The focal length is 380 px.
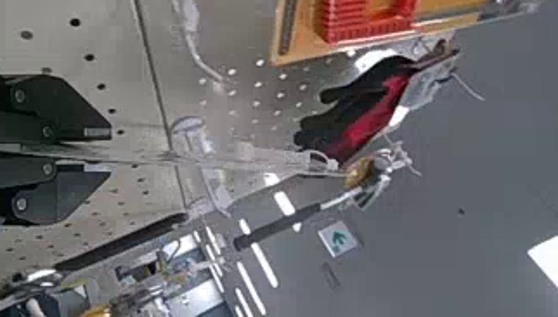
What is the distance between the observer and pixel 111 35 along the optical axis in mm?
252

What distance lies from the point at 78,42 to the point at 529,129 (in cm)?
167.8

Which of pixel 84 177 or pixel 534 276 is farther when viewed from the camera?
pixel 534 276

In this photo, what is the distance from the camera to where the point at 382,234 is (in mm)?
2488

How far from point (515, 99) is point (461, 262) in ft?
2.869

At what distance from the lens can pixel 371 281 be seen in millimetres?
2704

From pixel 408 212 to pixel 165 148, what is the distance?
2.069 m

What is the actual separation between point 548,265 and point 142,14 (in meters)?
1.745

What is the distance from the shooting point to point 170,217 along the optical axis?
31.5 centimetres

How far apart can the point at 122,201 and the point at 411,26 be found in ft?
1.114

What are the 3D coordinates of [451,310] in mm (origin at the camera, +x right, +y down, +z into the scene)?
(935, 832, 2078)

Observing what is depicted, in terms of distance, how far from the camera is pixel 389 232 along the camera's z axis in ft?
7.957

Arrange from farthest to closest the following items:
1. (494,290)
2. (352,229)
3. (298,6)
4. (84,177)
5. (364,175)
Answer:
(352,229)
(494,290)
(364,175)
(298,6)
(84,177)

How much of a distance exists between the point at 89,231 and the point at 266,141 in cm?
23.5

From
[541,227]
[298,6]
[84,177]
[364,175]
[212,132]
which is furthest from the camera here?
[541,227]

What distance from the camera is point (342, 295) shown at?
10.084ft

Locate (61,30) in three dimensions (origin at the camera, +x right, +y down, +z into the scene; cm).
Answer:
(-13.8, -8.1, 23.0)

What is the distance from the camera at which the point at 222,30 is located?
0.298 metres

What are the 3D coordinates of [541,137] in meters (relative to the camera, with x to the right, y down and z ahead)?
(0.998, -0.080, 1.461)

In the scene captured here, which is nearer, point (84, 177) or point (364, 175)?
point (84, 177)

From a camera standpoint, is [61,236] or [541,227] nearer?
[61,236]

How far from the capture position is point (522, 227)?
5.273ft

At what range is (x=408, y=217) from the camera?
2240 millimetres
